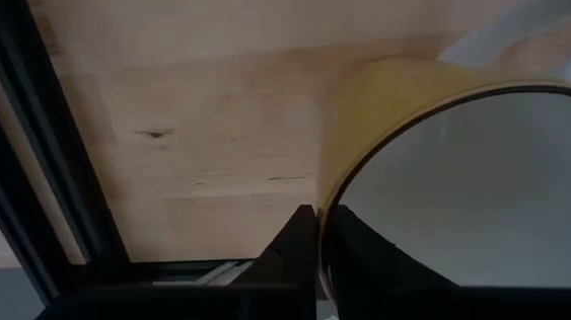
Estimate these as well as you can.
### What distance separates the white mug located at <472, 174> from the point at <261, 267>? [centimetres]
10.2 cm

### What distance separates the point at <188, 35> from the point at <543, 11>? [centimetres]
19.5 cm

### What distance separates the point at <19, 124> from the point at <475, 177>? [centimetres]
26.2 cm

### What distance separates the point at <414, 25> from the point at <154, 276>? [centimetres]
26.6 cm

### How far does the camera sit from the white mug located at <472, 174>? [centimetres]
12.8 cm

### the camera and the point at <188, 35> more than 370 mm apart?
No

